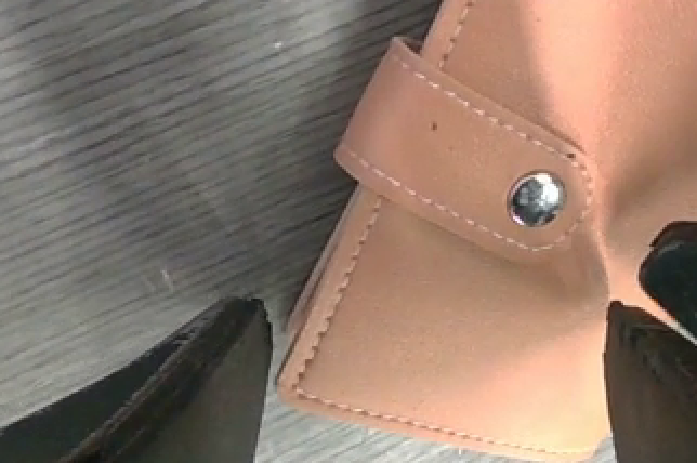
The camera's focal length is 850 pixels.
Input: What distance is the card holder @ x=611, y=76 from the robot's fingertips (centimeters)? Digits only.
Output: 5.1
